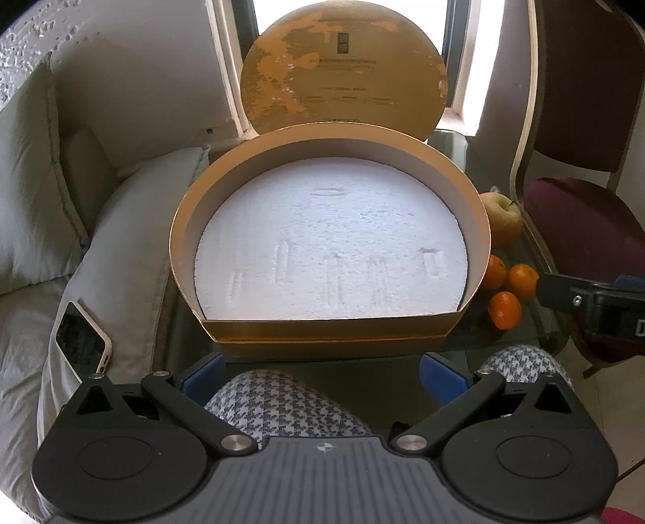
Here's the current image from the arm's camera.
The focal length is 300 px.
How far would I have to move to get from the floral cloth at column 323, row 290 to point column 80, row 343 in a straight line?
no floral cloth in view
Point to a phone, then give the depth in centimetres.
column 82, row 343, 29.9 centimeters
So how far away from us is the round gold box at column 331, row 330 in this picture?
24.9 centimeters
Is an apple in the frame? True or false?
true
